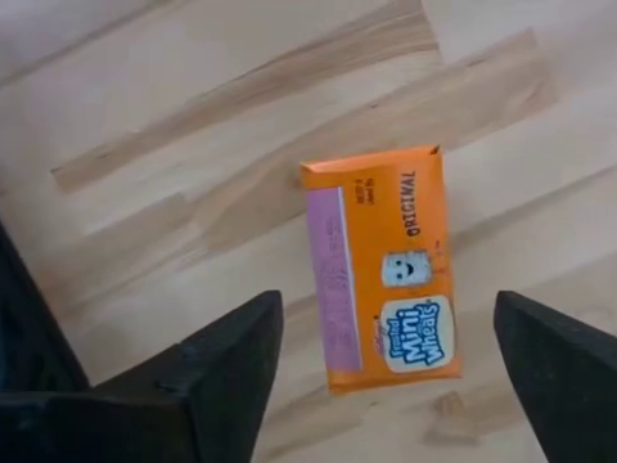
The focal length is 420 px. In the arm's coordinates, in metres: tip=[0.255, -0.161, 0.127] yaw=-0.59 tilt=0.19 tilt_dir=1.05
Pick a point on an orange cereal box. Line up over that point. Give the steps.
Orange cereal box: pixel (379, 269)
Spot straight below the gripper: (387, 295)
Offset right in the image ≈ -0.003 m
Offset up in the image ≈ 0.008 m
Image right, in the arm's axes = (cos(yaw), sin(yaw)) = (cos(-0.59), sin(-0.59)) = (0.831, -0.556)
Image up, in the arm's axes = (-sin(yaw), cos(yaw)) = (0.556, 0.831)
Move = offset right · image right + offset up · image up = -0.003 · (0.831, -0.556) + 0.008 · (0.556, 0.831) = (0.002, 0.008) m
Target = tip + move = (0.255, -0.161) + (0.002, 0.008) = (0.257, -0.153) m
Distance to move = √(0.002² + 0.008²) = 0.008 m
Lined up before moving (within 0.02 m)? 0.008 < 0.02, so yes
